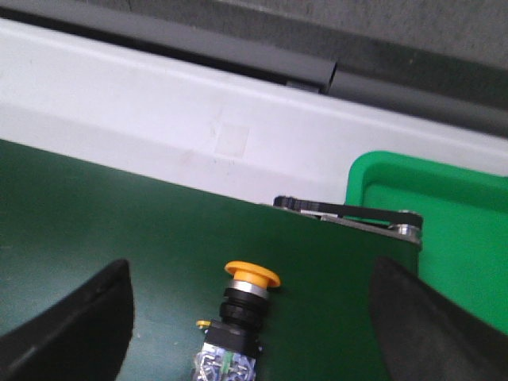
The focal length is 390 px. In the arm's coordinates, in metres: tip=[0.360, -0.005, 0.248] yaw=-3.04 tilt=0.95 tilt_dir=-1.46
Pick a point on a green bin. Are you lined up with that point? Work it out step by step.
Green bin: pixel (452, 230)
Where the gripper would land if lowered straight down: (263, 370)
Error right in the image ≈ 0.186 m
Error up in the image ≈ 0.127 m
Image right, in the arm's axes = (cos(yaw), sin(yaw)) = (cos(-3.04), sin(-3.04)) = (-0.995, -0.101)
Image up, in the arm's axes = (-sin(yaw), cos(yaw)) = (0.101, -0.995)
Move = error right · image right + error up · image up = 0.186 · (-0.995, -0.101) + 0.127 · (0.101, -0.995) = (-0.172, -0.145) m
Goal = tip + move = (0.360, -0.005) + (-0.172, -0.145) = (0.188, -0.150) m
Distance to move = √((-0.172)² + (-0.145)²) = 0.225 m
Lined up (within 0.02 m)? 0.225 ≥ 0.02, so no
